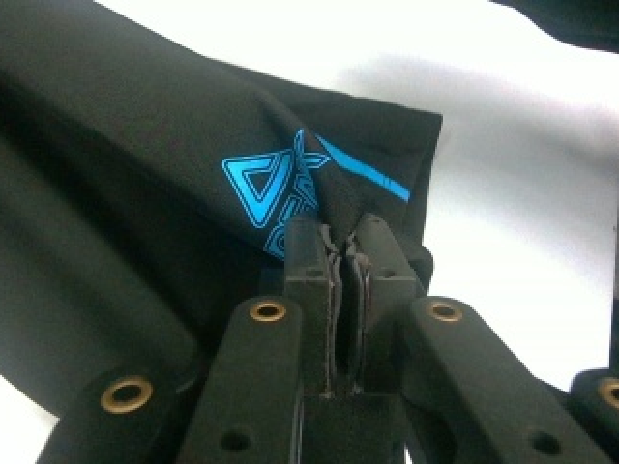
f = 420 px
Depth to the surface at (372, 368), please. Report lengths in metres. About 0.085 m from the camera.
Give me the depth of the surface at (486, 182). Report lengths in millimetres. It's about 229 mm away.
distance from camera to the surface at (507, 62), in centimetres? 27.9 cm.
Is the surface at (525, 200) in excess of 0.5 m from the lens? no
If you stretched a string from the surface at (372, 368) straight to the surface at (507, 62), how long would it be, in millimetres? Roughly 266 mm.
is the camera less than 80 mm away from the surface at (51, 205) no
